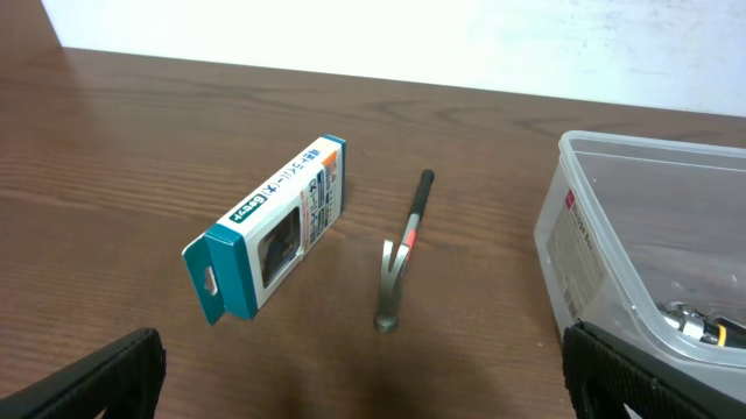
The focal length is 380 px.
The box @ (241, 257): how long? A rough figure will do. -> roughly 14 centimeters
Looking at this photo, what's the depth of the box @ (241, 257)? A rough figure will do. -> roughly 22 centimeters
